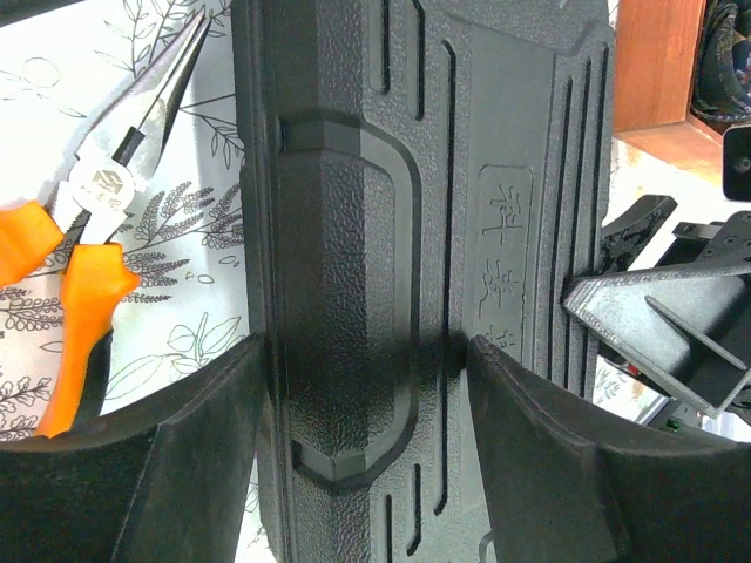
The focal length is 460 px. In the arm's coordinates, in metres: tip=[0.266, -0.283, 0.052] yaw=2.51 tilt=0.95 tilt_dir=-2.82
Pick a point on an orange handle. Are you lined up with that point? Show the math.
Orange handle: at (29, 233)
Where the gripper would land if lowered vertically: (366, 344)
Error right in the image ≈ -0.084 m
Error up in the image ≈ 0.037 m
Image right, in the arm's axes = (cos(yaw), sin(yaw)) = (cos(2.51), sin(2.51)) = (-0.807, 0.590)
Image up, in the arm's axes = (-sin(yaw), cos(yaw)) = (-0.590, -0.807)
Move = error right * image right + error up * image up = -0.084 * (-0.807, 0.590) + 0.037 * (-0.590, -0.807) = (0.046, -0.079) m
New position = tip + move = (0.266, -0.283) + (0.046, -0.079) = (0.312, -0.362) m
Distance to move = sqrt(0.046^2 + (-0.079)^2) = 0.091 m
Lined up (within 0.02 m)? 0.091 >= 0.02, so no
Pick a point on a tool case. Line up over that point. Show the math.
Tool case: at (426, 137)
Where the gripper would land if lowered vertically: (366, 344)
Error right in the image ≈ 0.001 m
Error up in the image ≈ 0.063 m
Image right, in the arm's axes = (cos(yaw), sin(yaw)) = (cos(2.51), sin(2.51)) = (-0.807, 0.590)
Image up, in the arm's axes = (-sin(yaw), cos(yaw)) = (-0.590, -0.807)
Move = error right * image right + error up * image up = 0.001 * (-0.807, 0.590) + 0.063 * (-0.590, -0.807) = (-0.038, -0.050) m
New position = tip + move = (0.266, -0.283) + (-0.038, -0.050) = (0.228, -0.333) m
Distance to move = sqrt((-0.038)^2 + (-0.050)^2) = 0.063 m
Lined up before the move (within 0.02 m)? 0.063 >= 0.02, so no
